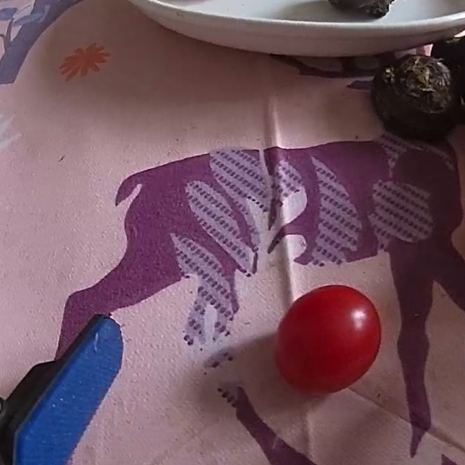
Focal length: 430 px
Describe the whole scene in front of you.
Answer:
A pink cloth printed with a purple animal shape covers the surface, and a shiny red cherry tomato rests on it. At the top is part of a white plate with a dark item on it, and more dark, roundish items sit on the cloth at the upper right. A blue and black gripper finger reaches in from the lower left.
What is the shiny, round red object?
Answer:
A cherry tomato.
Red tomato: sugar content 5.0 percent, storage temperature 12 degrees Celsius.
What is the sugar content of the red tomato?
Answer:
The red tomato's sugar content is 5.0 percent.
Do you know how wide the red tomato @ column 328, row 339 is?
Answer:
Something like 30 millimeters.
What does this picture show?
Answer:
It shows a small red tomato on a pink patterned tablecloth, with a white plate and some dark roundish items nearby and a blue-tipped gripper finger at the edge.
